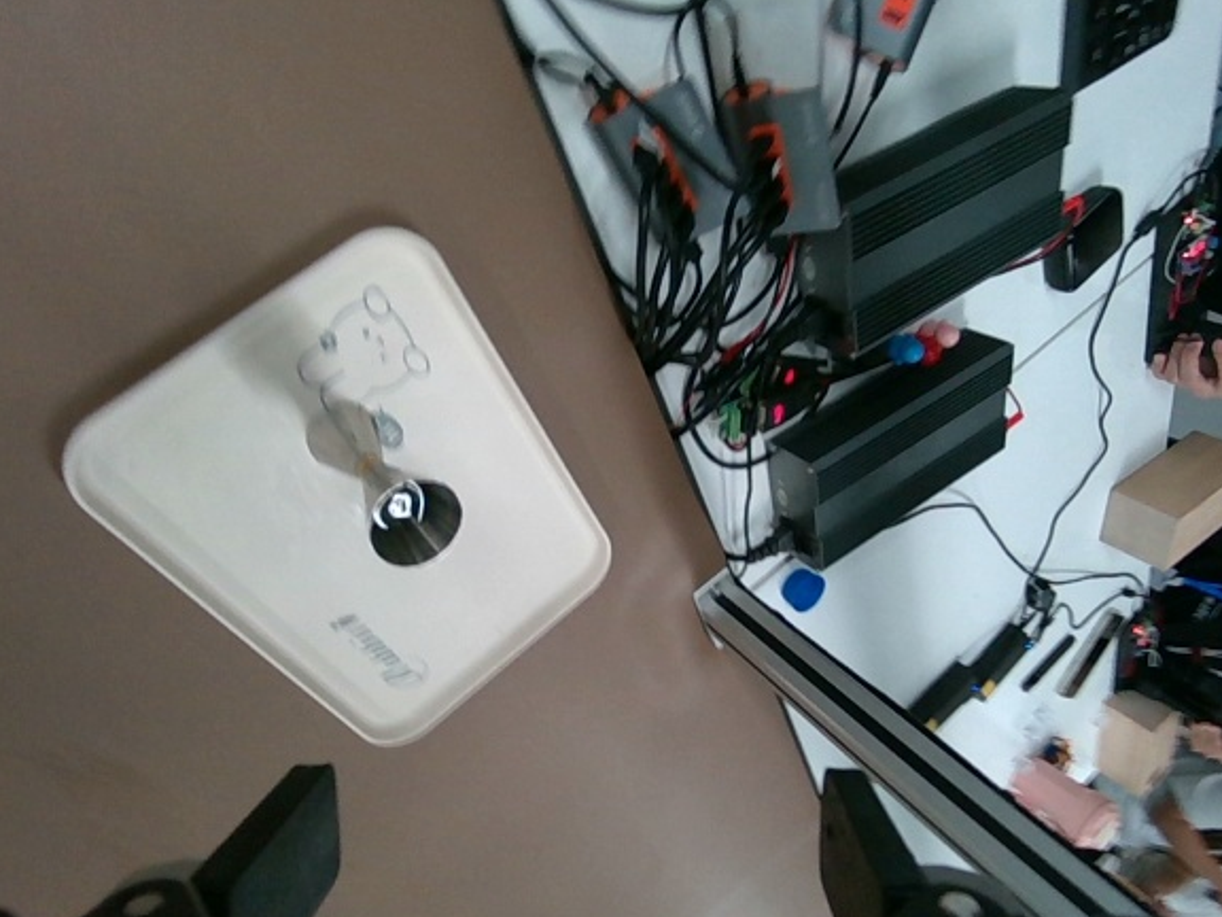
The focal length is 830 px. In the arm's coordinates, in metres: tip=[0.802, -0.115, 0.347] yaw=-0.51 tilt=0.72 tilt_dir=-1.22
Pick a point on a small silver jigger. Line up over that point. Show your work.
Small silver jigger: pixel (408, 521)
Spot straight below the gripper: (229, 346)
Error right in the image ≈ 0.042 m
Error up in the image ≈ -0.060 m
Image right, in the arm's axes = (cos(yaw), sin(yaw)) = (cos(-0.51), sin(-0.51)) = (0.873, -0.488)
Image up, in the arm's axes = (-sin(yaw), cos(yaw)) = (0.488, 0.873)
Move = error right × image right + error up × image up = 0.042 × (0.873, -0.488) + (-0.060) × (0.488, 0.873) = (0.007, -0.073) m
Goal = tip + move = (0.802, -0.115) + (0.007, -0.073) = (0.809, -0.188) m
Distance to move = √(0.007² + (-0.073)²) = 0.073 m
Already lined up (within 0.02 m)? 0.073 ≥ 0.02, so no
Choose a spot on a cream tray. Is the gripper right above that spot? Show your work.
Cream tray: pixel (200, 465)
Spot straight below the gripper: (229, 346)
Error right in the image ≈ -0.029 m
Error up in the image ≈ -0.060 m
Image right, in the arm's axes = (cos(yaw), sin(yaw)) = (cos(-0.51), sin(-0.51)) = (0.873, -0.488)
Image up, in the arm's axes = (-sin(yaw), cos(yaw)) = (0.488, 0.873)
Move = error right × image right + error up × image up = -0.029 × (0.873, -0.488) + (-0.060) × (0.488, 0.873) = (-0.055, -0.038) m
Goal = tip + move = (0.802, -0.115) + (-0.055, -0.038) = (0.747, -0.153) m
Distance to move = √((-0.055)² + (-0.038)²) = 0.067 m
Lined up (within 0.02 m)? 0.067 ≥ 0.02, so no
